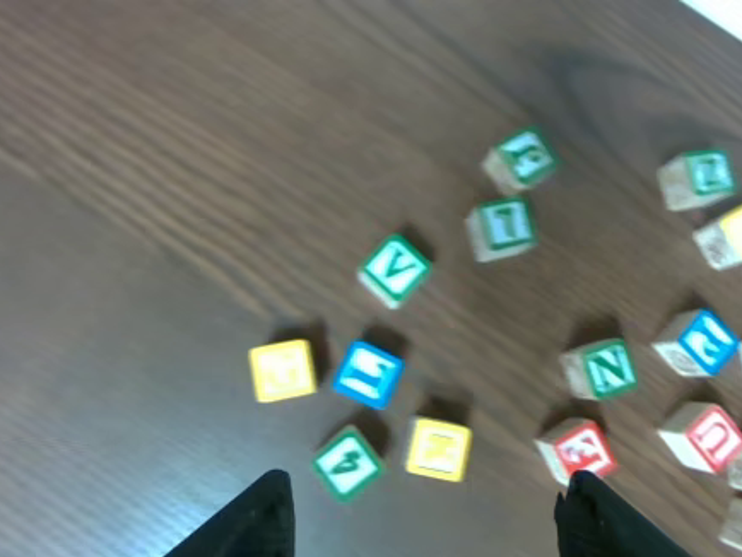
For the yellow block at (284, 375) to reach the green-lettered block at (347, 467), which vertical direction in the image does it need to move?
Down
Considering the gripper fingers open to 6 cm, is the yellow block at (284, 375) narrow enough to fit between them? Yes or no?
Yes
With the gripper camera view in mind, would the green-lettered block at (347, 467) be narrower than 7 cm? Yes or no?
Yes
